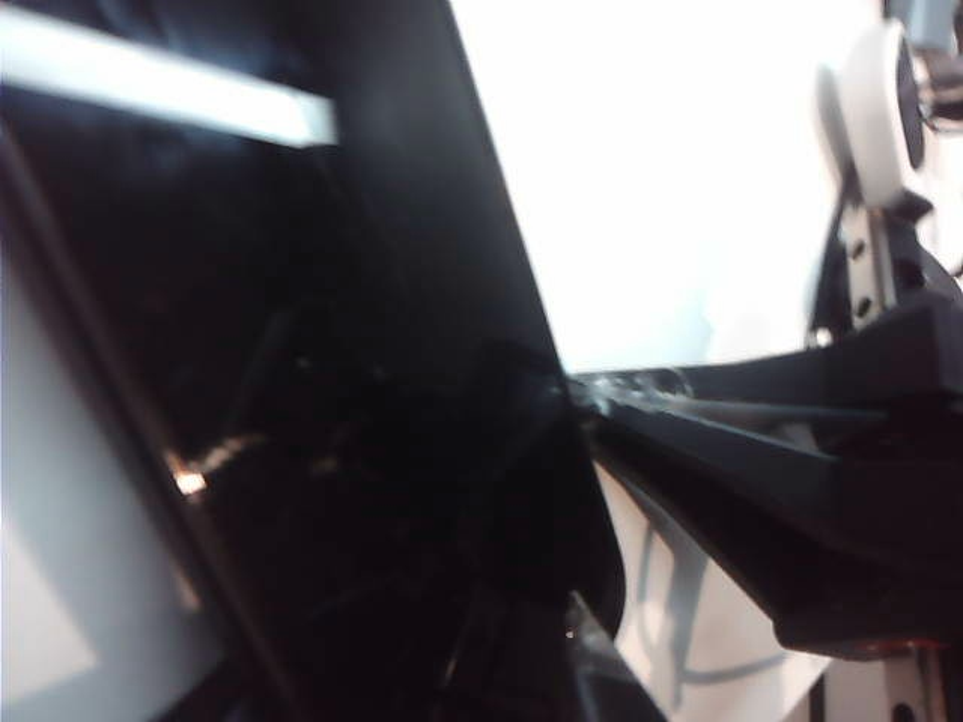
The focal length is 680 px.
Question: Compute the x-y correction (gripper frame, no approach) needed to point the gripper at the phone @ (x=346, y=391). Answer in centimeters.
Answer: You'd move 1.4 cm left and 2.4 cm up.

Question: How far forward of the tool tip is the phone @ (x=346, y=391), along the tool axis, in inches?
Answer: I'd say 1.0 in.

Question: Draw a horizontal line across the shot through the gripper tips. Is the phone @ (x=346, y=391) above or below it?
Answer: The phone @ (x=346, y=391) appears above the gripper tips in the shot.

